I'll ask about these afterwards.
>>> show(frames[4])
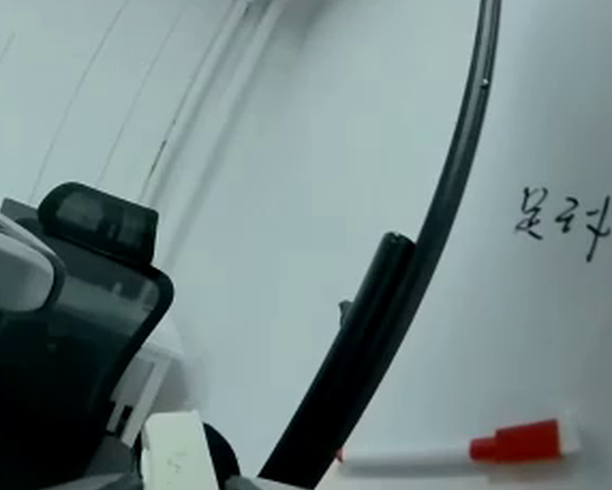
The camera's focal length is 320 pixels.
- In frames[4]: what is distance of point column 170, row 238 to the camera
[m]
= 1.66
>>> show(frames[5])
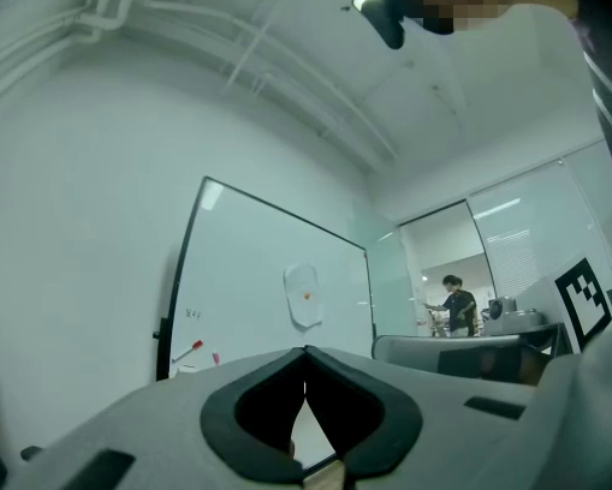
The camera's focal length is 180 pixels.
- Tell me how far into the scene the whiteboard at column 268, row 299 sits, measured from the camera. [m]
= 0.71
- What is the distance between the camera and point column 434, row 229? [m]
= 2.30
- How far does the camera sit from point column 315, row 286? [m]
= 0.91
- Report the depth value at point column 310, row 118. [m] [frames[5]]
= 2.17
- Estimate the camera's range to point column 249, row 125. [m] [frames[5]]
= 1.51
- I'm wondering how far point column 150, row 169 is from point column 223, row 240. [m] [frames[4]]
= 0.56
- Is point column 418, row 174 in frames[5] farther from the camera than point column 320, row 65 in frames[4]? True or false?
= true
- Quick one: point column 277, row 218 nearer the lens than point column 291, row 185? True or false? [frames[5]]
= true
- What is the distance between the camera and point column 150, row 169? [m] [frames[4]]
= 1.61
